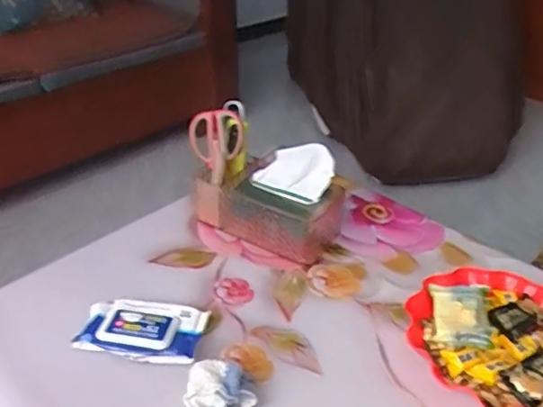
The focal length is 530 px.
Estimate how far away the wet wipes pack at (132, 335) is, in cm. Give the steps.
Edge pixels: (85, 324), (201, 336)
Real span: about 15.2 cm
Span in pixels = sqrt((201 - 85)^2 + (336 - 324)^2) = 117 px
Depth = focal length * real span / span in pixels = 530 * 15.2 / 117 = 68.9 cm
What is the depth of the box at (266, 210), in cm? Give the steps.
Edge pixels: (194, 182), (339, 232)
Real span: about 24.9 cm
Span in pixels = sqrt((339 - 194)^2 + (232 - 182)^2) = 153 px
Depth = focal length * real span / span in pixels = 530 * 24.9 / 153 = 86.3 cm
